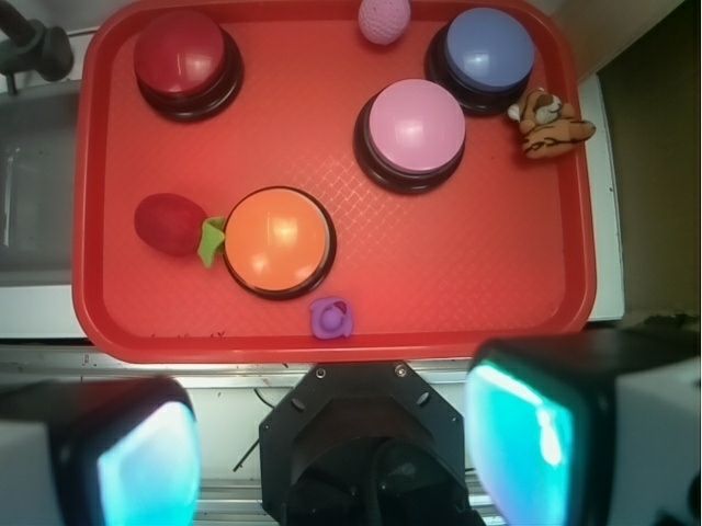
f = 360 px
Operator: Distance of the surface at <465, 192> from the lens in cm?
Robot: 29.4
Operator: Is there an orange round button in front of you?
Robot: Yes, there is.
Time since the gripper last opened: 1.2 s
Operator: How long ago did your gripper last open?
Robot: My gripper last opened 1.2 seconds ago.
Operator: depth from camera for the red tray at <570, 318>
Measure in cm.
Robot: 27.9
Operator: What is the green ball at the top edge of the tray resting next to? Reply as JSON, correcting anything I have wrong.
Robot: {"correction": "The ball at the top edge of the tray is pink, not green.", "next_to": "a blue round button"}
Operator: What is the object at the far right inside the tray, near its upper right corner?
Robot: A small toy tiger
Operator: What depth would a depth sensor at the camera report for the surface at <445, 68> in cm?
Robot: 27.7
